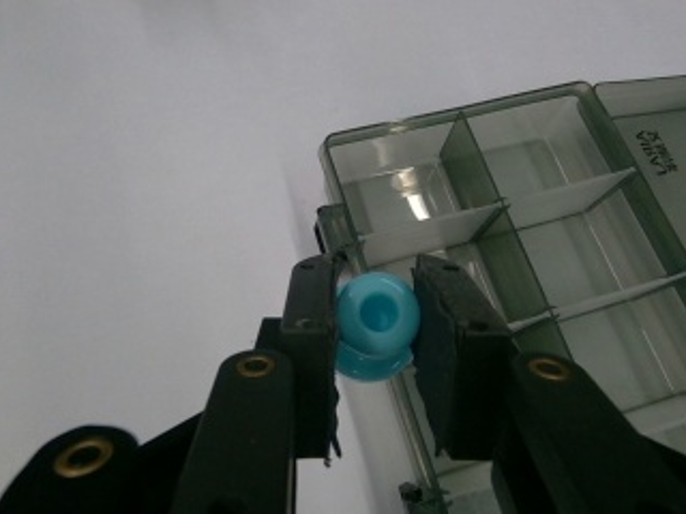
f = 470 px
Determine whether the spot at (x=213, y=28) or the spot at (x=13, y=352) is closer to the camera.
A) the spot at (x=13, y=352)
B) the spot at (x=213, y=28)
-> A
i need the depth for the spot at (x=251, y=99)
A) 0.25 metres
B) 0.16 metres
-> A
what is distance of the spot at (x=148, y=313) to the camera
A) 0.21 metres
B) 0.12 metres
-> A
Which object lies further away from the lens, the spot at (x=382, y=425) or the spot at (x=73, y=76)?
A) the spot at (x=382, y=425)
B) the spot at (x=73, y=76)
-> B
From this vantage point, how far off is the spot at (x=672, y=56)?
A) 0.28 metres
B) 0.55 metres
-> A
